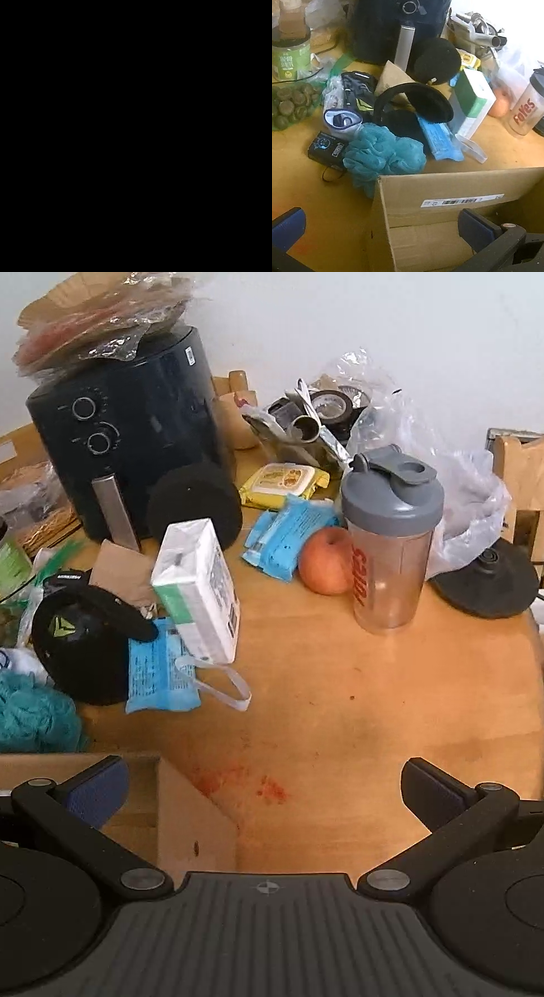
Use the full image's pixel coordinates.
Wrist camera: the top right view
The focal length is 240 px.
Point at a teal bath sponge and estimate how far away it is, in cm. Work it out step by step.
Position in the image: (384, 158)
Edges: (347, 170), (411, 138)
Apparent size = sqrt((411 - 347)^2 + (170 - 138)^2) = 72 px
True size ≈ 10.5 cm
Distance from the camera = focal length * true size / apparent size = 240 * 10.5 / 72 = 35.0 cm
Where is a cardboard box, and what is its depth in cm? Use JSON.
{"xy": [468, 198], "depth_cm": 29.4}
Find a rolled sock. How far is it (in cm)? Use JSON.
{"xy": [341, 121], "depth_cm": 40.5}
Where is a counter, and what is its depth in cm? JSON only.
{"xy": [281, 172], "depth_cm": 39.2}
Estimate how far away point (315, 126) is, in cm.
46.1
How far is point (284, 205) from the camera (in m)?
0.361
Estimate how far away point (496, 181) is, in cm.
27.8
